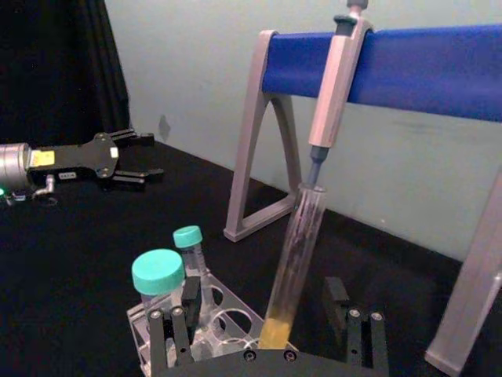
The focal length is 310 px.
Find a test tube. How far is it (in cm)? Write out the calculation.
Pixel: (306, 219)
Opposite edges: (279, 264), (306, 272)
Apparent size = √((306 − 279)² + (272 − 264)²) = 28 px
Real size ≈ 1.7 cm
Distance from the camera = focal length × real size ÷ apparent size = 310 × 1.7 ÷ 28 = 18.8 cm
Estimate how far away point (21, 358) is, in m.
0.276
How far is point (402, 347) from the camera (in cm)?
28.4
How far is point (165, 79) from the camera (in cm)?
77.0
